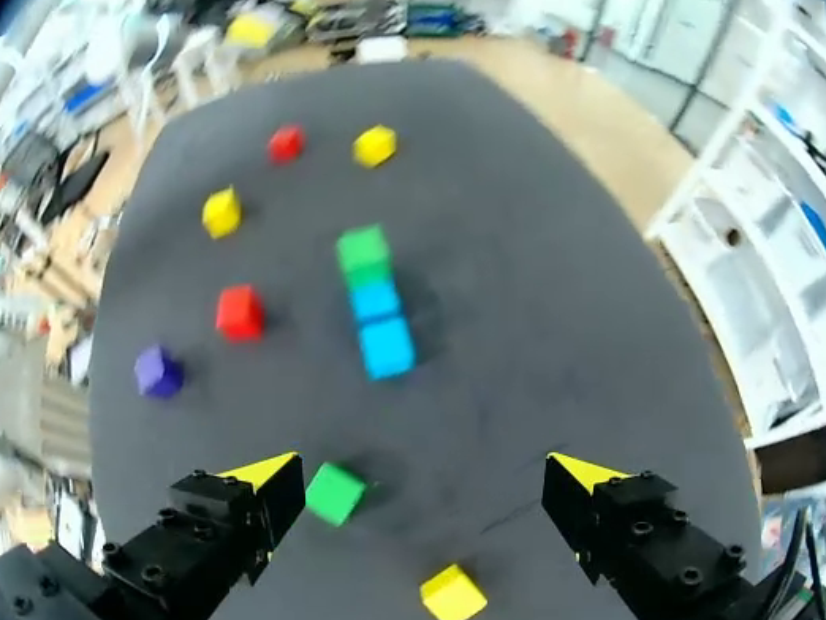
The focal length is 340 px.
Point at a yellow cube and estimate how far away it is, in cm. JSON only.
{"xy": [451, 597], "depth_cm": 16.5}
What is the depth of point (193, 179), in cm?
33.2
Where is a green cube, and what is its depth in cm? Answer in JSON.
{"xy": [336, 491], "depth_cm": 18.7}
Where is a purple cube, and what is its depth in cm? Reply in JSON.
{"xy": [160, 375], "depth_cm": 19.9}
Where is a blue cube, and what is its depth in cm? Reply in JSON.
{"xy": [388, 351], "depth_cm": 22.9}
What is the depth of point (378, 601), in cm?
18.2
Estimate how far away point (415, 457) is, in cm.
22.9
